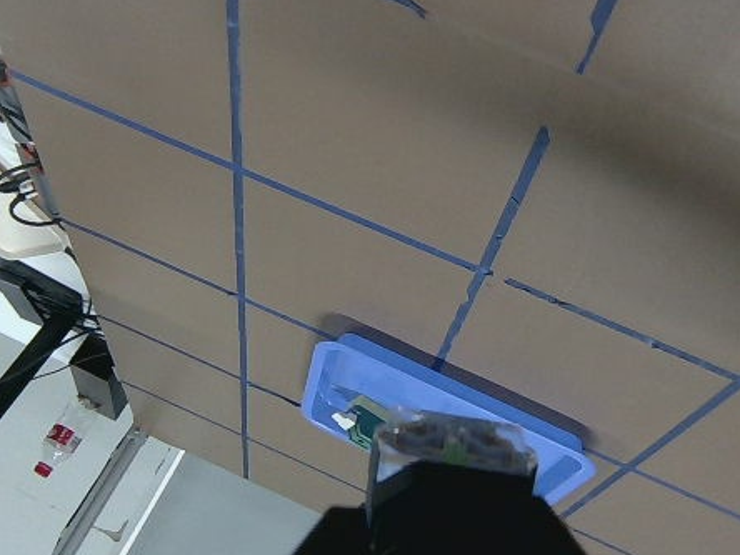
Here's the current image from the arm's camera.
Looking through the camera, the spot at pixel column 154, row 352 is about 1165 millimeters away.
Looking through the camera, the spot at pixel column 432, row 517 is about 153 millimeters away.
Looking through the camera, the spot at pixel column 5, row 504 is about 2291 millimeters away.
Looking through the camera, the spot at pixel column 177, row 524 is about 2441 millimeters away.
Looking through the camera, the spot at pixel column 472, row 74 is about 509 millimeters away.
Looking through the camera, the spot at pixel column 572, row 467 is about 870 millimeters away.
